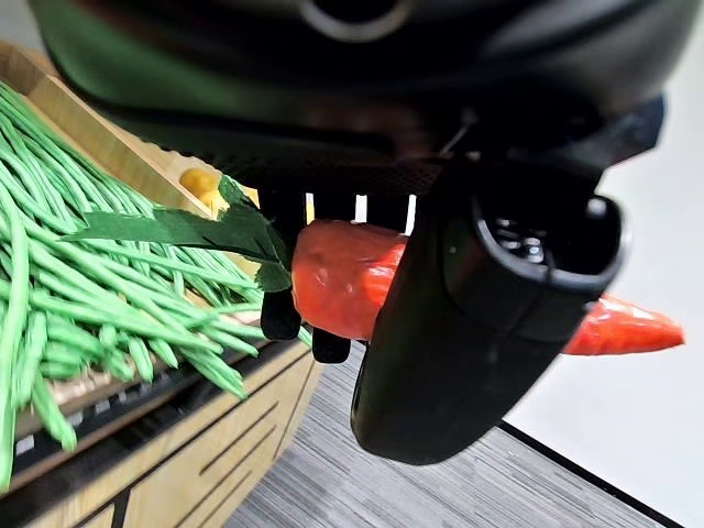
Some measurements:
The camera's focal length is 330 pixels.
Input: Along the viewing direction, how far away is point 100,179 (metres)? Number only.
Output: 0.348
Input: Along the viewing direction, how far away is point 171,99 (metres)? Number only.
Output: 0.049
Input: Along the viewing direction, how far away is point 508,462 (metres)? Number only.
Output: 1.350
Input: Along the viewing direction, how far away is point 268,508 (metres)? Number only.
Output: 0.801
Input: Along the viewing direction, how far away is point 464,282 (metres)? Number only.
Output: 0.052
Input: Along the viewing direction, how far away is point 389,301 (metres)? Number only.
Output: 0.069
